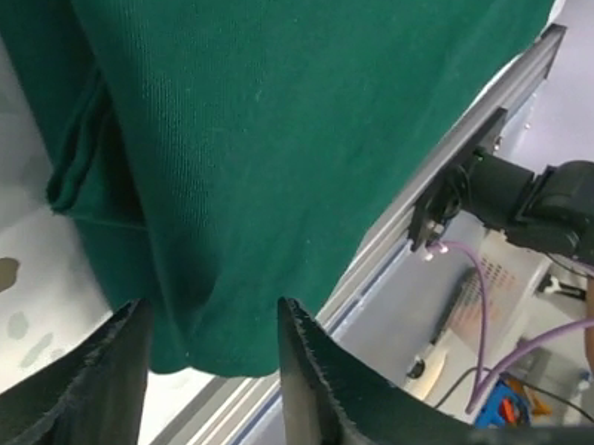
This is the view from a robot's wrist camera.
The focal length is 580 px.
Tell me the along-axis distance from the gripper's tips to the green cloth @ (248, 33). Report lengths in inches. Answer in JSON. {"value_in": 1.4}
